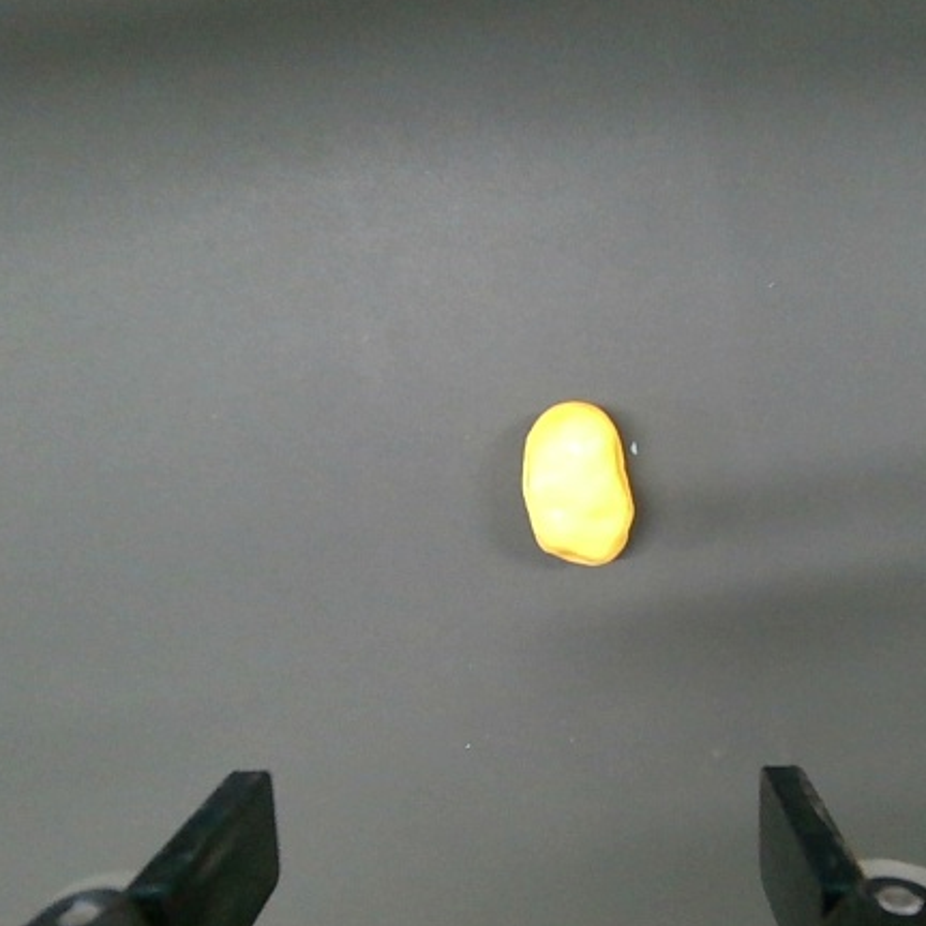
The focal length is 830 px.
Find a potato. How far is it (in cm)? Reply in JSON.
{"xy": [579, 481], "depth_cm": 44.5}
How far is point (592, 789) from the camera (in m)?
0.54
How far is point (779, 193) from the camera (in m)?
0.47
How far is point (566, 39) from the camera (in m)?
0.45
